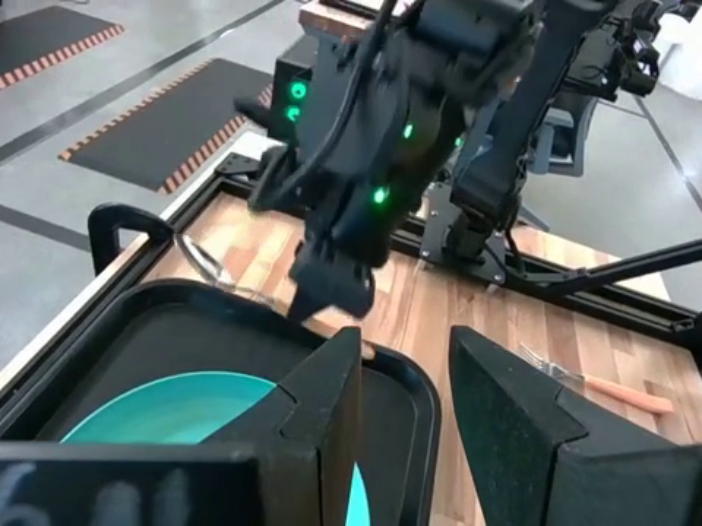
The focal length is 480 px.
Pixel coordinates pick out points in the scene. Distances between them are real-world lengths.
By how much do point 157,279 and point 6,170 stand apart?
1836mm

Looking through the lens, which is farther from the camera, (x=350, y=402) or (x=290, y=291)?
(x=290, y=291)

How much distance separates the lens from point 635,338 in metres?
0.661

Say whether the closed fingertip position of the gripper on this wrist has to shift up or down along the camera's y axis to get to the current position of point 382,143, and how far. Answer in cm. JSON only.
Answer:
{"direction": "up", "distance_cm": 8.4}

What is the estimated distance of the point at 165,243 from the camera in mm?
584

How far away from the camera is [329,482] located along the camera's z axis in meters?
0.065

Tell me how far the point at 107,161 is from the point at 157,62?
110.7 centimetres

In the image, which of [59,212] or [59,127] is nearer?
[59,212]

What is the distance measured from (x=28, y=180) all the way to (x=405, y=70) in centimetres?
210.1

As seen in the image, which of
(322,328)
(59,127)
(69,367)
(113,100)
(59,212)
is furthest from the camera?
(113,100)

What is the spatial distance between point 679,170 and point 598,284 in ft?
12.087

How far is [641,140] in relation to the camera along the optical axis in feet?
12.465

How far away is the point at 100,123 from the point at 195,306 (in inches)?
84.27

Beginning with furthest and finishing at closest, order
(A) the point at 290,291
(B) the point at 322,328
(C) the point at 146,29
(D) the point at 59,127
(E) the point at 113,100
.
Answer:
1. (C) the point at 146,29
2. (E) the point at 113,100
3. (D) the point at 59,127
4. (A) the point at 290,291
5. (B) the point at 322,328

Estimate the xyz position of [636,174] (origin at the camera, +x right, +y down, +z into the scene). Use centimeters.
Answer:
(203.4, -62.9, 327.9)

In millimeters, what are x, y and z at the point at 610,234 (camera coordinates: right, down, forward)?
(1461, -161, 2602)

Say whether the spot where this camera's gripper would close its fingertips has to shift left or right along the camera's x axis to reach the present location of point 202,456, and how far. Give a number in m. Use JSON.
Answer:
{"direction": "left", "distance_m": 0.025}

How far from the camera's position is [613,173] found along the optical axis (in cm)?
321.6

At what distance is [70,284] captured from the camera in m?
1.582

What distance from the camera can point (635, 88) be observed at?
1.312 m

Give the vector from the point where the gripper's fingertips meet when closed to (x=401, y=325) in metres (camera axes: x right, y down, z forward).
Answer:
(0.049, 0.057, 0.476)

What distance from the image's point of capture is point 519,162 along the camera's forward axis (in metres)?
0.558

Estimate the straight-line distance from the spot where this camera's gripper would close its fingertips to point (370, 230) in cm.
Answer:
21.4

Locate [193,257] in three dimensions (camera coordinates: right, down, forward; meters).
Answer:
(-0.192, -0.006, 0.588)

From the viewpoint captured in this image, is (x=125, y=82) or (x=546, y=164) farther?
(x=125, y=82)

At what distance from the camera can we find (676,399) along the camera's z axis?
591mm

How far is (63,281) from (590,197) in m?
2.780
